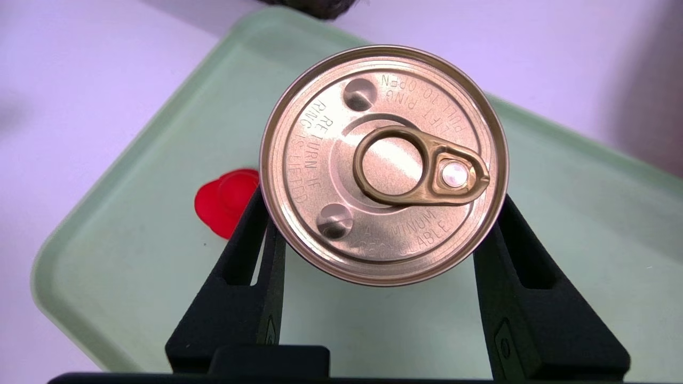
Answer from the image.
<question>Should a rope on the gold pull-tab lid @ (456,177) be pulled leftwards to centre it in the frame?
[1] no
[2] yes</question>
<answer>[2] yes</answer>
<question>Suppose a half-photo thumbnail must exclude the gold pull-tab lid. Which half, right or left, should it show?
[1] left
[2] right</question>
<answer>[1] left</answer>
